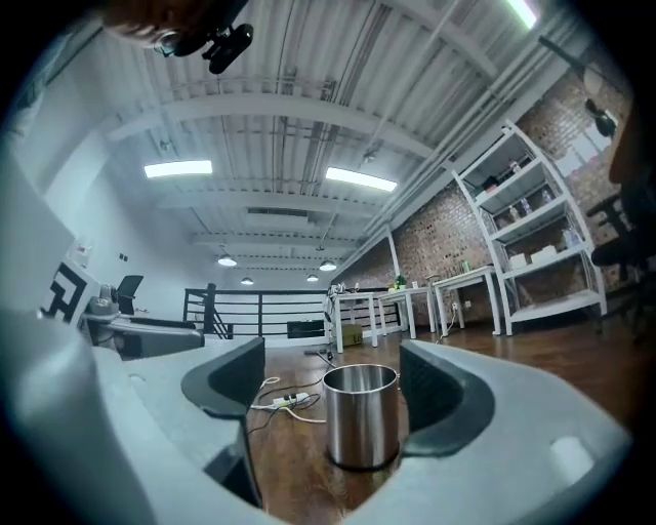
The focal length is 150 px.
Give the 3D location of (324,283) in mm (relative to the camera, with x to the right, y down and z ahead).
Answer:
(-284, 914, 6916)

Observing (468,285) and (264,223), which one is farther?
(264,223)

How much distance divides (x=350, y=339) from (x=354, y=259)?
374.8cm

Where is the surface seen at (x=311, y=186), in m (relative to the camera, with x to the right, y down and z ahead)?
(-0.401, -1.580, 2.946)

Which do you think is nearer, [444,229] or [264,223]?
[444,229]

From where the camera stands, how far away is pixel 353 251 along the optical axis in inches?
232.77

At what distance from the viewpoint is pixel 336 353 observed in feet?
5.806

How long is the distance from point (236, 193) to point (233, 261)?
1.920 m

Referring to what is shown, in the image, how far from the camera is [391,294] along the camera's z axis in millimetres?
2495

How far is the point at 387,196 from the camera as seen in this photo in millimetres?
3336

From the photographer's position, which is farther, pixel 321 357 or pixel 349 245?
pixel 349 245

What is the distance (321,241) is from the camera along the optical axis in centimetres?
460.2

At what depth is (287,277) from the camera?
253.53 inches

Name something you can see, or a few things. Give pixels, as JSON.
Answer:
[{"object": "wastebasket", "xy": [362, 416]}]

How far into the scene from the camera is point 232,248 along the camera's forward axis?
199.42 inches

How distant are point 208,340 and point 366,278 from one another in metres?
4.390

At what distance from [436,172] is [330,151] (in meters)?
1.986

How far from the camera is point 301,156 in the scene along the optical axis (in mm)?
2273
